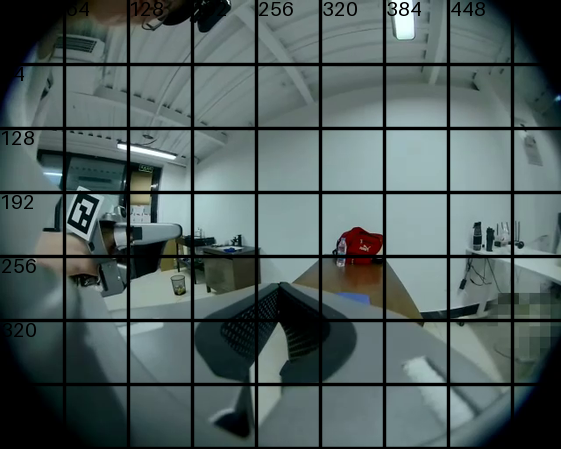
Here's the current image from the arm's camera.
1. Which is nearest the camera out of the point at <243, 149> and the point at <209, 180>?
the point at <243, 149>
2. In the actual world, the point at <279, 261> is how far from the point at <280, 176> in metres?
roughly 1.07 meters
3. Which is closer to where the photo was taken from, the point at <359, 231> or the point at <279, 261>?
the point at <359, 231>
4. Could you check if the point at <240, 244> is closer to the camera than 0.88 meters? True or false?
false
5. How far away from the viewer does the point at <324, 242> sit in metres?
roughly 1.33 meters
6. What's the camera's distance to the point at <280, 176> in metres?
roughly 1.63 meters
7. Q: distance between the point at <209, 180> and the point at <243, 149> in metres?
roughly 1.07 meters
